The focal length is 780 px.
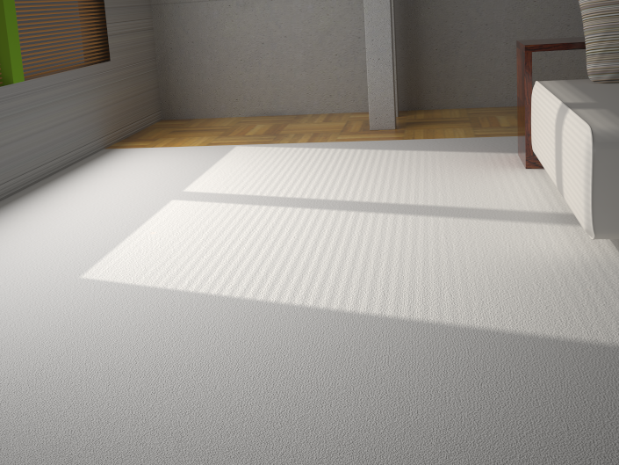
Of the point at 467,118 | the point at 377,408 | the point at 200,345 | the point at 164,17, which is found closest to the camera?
the point at 377,408

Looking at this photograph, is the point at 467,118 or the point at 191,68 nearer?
the point at 467,118

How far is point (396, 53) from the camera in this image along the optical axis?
260 inches

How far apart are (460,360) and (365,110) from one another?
4.87 metres

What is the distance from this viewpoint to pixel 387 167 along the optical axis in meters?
4.81

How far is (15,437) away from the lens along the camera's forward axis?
207cm

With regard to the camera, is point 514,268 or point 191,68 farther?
point 191,68

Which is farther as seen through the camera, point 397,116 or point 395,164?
point 397,116

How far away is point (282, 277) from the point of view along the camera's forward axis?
309cm

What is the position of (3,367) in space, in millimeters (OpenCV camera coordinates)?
(-959, 421, 2452)

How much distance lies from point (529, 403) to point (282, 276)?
4.00 ft

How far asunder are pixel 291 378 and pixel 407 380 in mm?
331

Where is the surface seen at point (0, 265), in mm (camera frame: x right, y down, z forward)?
(-1363, 149, 3402)

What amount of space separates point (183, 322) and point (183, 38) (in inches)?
191

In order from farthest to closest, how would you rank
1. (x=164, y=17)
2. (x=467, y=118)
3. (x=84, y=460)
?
(x=164, y=17) > (x=467, y=118) > (x=84, y=460)

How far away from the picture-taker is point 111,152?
19.2 ft

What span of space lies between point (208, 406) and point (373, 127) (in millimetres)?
4183

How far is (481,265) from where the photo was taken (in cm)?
310

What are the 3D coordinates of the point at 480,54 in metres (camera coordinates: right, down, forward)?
(1.49, -1.55, 6.70)

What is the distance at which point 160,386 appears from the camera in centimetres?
229

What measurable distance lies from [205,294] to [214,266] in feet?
1.01

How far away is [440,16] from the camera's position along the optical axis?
6.65 meters

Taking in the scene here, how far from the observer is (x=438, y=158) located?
196 inches
